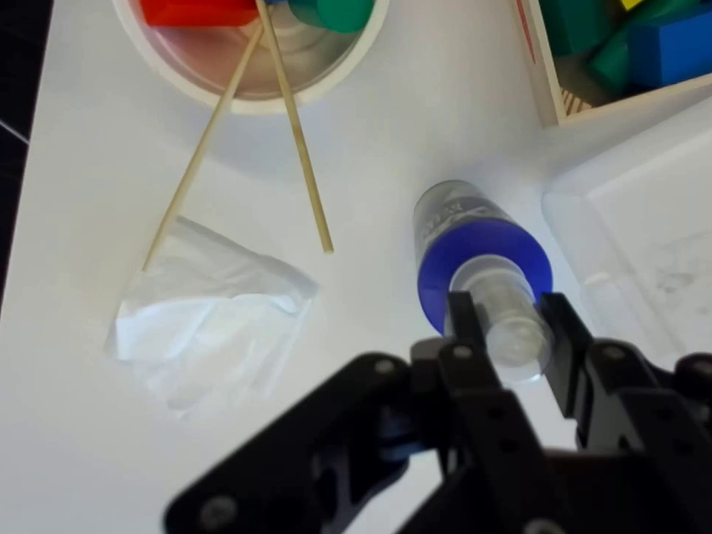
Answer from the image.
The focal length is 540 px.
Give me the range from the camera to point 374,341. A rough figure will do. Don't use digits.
thirty-eight centimetres
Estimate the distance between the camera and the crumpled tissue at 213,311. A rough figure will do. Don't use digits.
thirty-seven centimetres
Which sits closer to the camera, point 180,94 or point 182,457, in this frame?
point 180,94
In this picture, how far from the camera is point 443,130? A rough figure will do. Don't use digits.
thirty-four centimetres
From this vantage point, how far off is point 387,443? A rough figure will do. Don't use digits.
twelve centimetres
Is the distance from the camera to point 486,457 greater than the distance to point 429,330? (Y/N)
N
